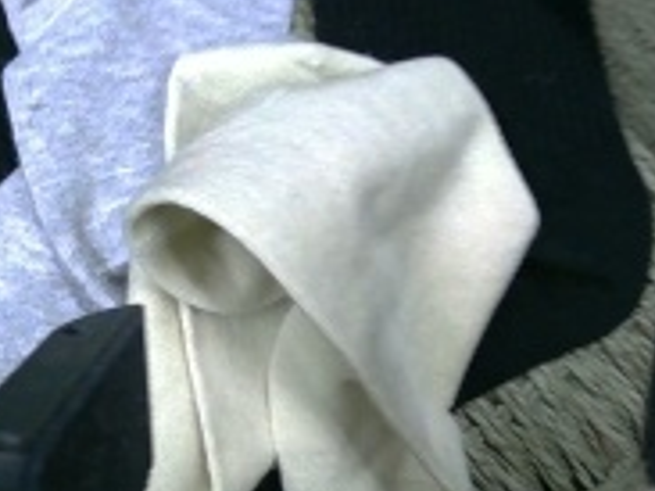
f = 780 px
What's the z-distance of the cream sock at (345,256) from the camera? Roughly is fine.
Answer: around 15 centimetres
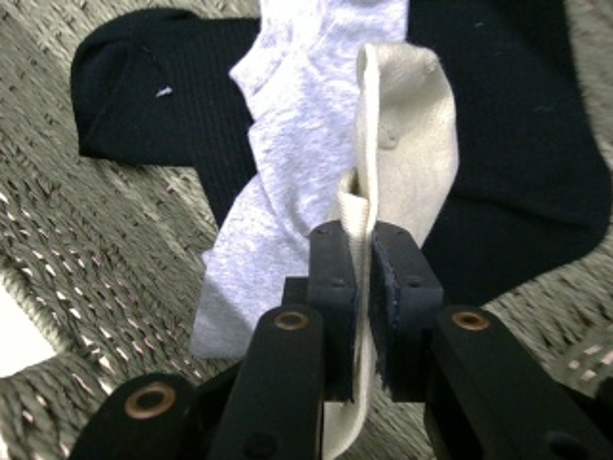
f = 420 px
What's the z-distance of the woven green basket at (58,250) from the camera? Roughly is fine.
Answer: around 19 centimetres
